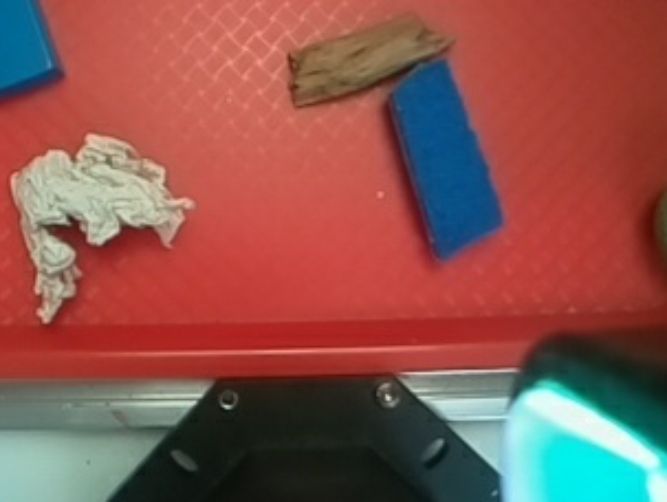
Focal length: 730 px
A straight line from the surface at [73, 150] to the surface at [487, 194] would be 161 millimeters long.
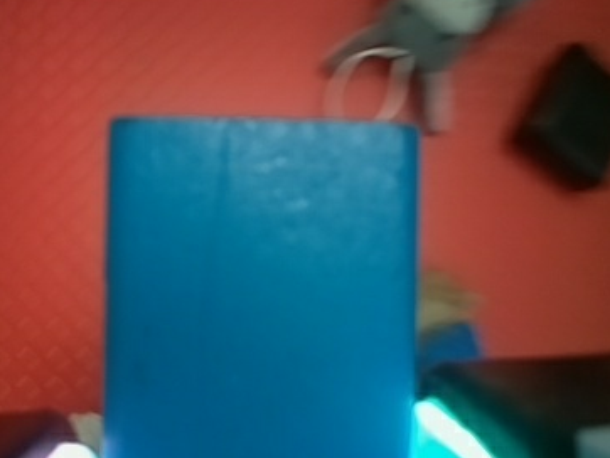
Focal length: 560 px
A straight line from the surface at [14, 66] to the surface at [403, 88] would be 157 millimeters long.
